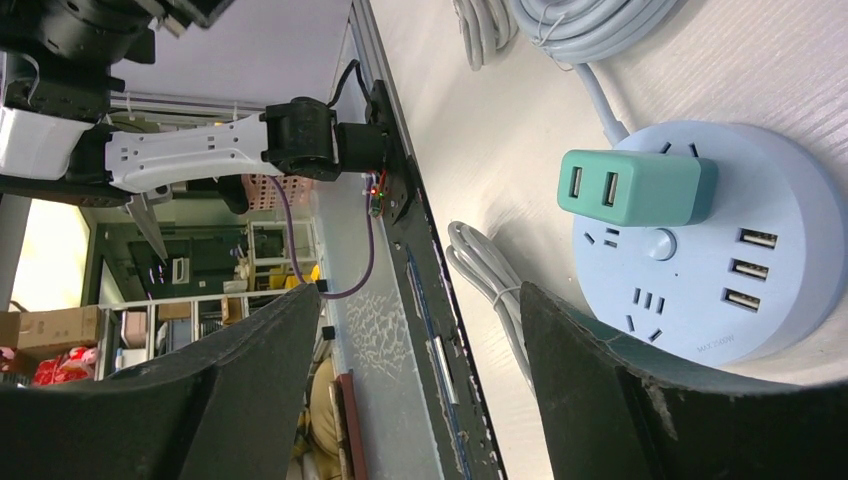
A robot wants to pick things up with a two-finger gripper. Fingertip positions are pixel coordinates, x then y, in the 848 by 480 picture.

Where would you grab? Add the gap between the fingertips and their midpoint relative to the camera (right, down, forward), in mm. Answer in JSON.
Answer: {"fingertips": [[635, 243], [659, 126]], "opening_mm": 49, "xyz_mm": [93, -23, 178]}

